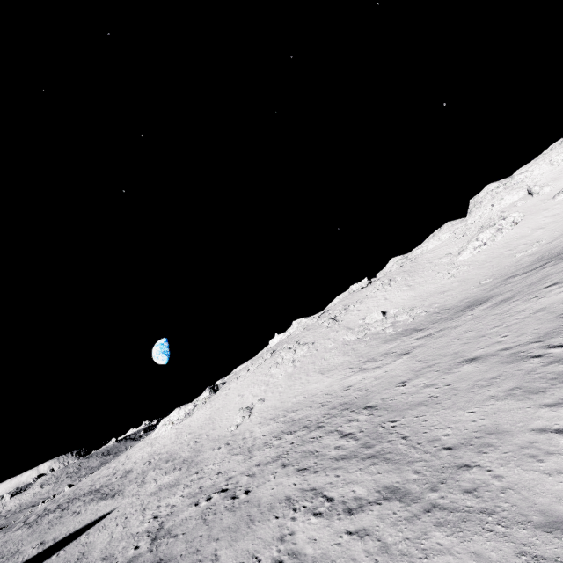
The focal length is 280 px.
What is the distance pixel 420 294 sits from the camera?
40906 millimetres

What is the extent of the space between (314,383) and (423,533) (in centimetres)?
2399

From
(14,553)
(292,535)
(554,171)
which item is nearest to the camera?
(292,535)

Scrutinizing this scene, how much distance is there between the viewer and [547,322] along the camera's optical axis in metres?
15.8

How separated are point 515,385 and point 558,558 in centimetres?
758

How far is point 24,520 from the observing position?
138 feet

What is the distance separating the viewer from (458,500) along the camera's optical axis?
8461mm

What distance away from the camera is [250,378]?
152 feet

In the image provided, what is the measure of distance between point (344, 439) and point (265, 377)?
90.2ft

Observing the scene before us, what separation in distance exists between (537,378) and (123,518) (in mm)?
31029

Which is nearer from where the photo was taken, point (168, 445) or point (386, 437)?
point (386, 437)

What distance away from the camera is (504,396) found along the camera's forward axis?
11.9 m

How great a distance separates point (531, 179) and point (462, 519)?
68.3m

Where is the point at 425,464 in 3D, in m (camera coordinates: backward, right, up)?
(-10.55, 5.39, -6.87)

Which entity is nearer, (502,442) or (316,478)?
(502,442)

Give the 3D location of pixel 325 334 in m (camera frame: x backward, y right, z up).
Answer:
(-43.38, 6.85, -8.20)

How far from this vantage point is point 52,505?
140ft

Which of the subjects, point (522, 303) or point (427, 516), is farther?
point (522, 303)

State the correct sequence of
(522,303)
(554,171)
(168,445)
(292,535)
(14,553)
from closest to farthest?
(292,535)
(522,303)
(14,553)
(168,445)
(554,171)

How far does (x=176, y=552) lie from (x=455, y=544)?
13104 mm

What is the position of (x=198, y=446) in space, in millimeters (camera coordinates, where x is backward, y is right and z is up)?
(-32844, -9699, -19244)

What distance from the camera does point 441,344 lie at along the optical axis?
21.7m

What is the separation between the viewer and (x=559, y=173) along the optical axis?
48.6 metres
